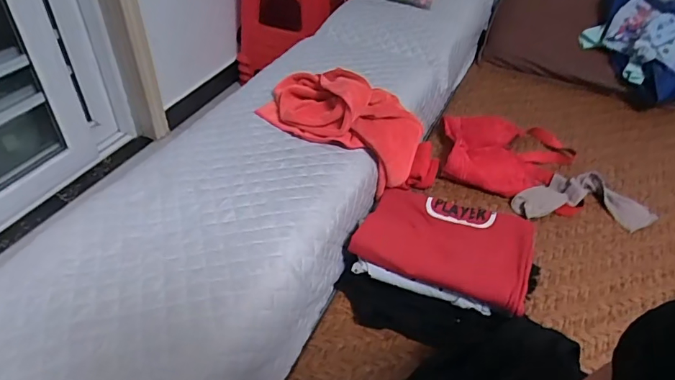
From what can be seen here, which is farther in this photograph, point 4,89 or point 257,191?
point 4,89

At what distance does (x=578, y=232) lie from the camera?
2.799ft

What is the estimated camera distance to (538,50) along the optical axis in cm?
130.7

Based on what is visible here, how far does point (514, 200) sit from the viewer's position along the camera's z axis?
889 millimetres

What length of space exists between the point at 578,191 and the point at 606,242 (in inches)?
4.46

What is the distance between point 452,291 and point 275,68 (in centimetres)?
53.0

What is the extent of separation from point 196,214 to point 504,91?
922 millimetres

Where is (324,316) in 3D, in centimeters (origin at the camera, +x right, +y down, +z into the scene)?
(-2.0, 19.0, 70.6)

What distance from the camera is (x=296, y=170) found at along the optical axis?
69.6 centimetres

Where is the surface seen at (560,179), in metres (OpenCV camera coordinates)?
(0.445, -0.021, 0.937)

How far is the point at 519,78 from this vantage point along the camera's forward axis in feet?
4.204

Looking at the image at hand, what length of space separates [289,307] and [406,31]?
756mm

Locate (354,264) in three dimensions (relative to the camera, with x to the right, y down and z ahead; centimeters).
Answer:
(2.6, 11.3, 71.1)

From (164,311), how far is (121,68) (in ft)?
4.046

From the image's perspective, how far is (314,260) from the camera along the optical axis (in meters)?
0.605

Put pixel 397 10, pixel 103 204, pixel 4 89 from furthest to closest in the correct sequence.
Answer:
pixel 4 89 → pixel 397 10 → pixel 103 204

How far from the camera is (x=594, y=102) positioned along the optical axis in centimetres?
120.0

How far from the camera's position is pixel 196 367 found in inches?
18.62

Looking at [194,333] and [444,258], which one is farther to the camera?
[444,258]

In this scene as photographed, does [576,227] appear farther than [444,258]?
Yes

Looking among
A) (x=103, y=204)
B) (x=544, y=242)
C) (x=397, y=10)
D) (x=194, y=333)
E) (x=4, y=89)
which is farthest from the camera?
(x=4, y=89)

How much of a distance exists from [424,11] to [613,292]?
2.506 ft

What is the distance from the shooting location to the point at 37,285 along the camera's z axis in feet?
1.693
